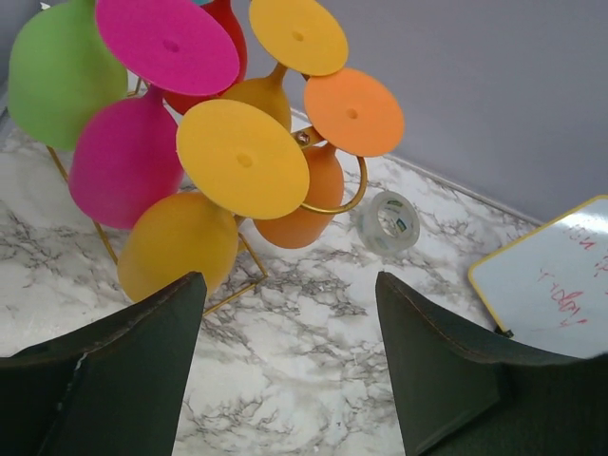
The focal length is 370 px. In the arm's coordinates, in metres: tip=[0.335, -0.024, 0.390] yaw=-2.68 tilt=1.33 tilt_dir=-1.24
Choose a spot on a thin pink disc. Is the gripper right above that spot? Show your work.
Thin pink disc: at (169, 42)
Spot straight below the gripper: (163, 359)
Gap right in the picture ~ -0.062 m
Gap up in the picture ~ 0.134 m
Picture right, in the arm's axes = (cos(yaw), sin(yaw)) = (cos(-2.68), sin(-2.68)) = (-0.895, -0.445)
Picture up, in the arm's axes = (-sin(yaw), cos(yaw)) = (0.445, -0.895)
Move = gap right * picture right + gap up * picture up = -0.062 * (-0.895, -0.445) + 0.134 * (0.445, -0.895) = (0.115, -0.092) m
Target = tip + move = (0.335, -0.024) + (0.115, -0.092) = (0.450, -0.116) m
Distance to move = sqrt(0.115**2 + (-0.092)**2) = 0.147 m
Lined up (within 0.02 m)? 0.147 >= 0.02, so no
